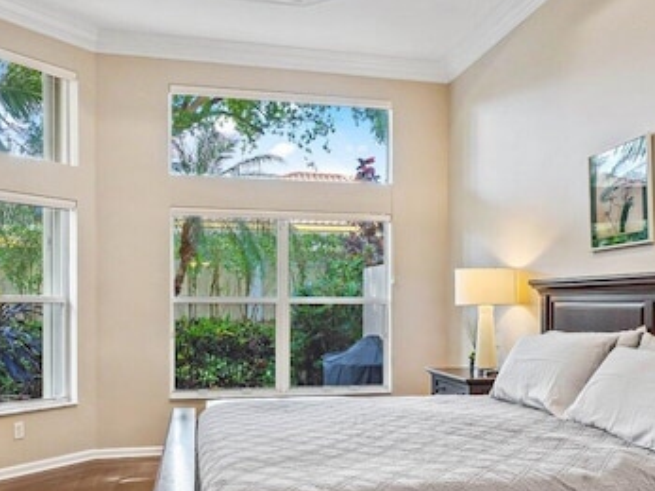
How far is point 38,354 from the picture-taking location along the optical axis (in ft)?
16.5

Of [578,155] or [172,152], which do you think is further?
[172,152]

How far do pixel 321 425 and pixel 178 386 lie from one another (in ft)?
9.49

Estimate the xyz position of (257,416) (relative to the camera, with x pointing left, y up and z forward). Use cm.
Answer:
(30, -75, 297)

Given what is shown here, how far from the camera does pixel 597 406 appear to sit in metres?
2.56

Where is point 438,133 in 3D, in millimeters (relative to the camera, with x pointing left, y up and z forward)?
(-941, 933, 5782)

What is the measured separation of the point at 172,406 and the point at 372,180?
2.41m

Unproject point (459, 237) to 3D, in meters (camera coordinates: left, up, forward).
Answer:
(-1.07, 0.06, 5.46)

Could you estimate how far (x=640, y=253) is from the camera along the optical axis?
3.23 metres

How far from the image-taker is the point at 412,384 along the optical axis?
5.61 metres

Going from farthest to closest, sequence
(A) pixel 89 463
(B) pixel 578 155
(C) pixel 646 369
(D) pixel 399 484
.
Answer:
1. (A) pixel 89 463
2. (B) pixel 578 155
3. (C) pixel 646 369
4. (D) pixel 399 484

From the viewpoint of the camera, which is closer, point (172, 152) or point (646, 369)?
point (646, 369)

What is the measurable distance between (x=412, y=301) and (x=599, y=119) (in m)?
2.47

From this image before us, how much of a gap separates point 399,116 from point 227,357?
2.43 meters

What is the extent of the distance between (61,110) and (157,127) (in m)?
0.67

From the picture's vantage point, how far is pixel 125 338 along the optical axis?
5.24 metres

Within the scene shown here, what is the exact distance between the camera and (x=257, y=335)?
5530mm

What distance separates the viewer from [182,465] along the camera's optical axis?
2517 millimetres

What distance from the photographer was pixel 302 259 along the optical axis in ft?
18.4

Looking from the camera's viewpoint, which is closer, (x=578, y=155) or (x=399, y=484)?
(x=399, y=484)

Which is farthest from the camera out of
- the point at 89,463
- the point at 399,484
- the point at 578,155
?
the point at 89,463

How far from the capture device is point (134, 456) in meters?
5.18

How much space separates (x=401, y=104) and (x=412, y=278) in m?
1.44
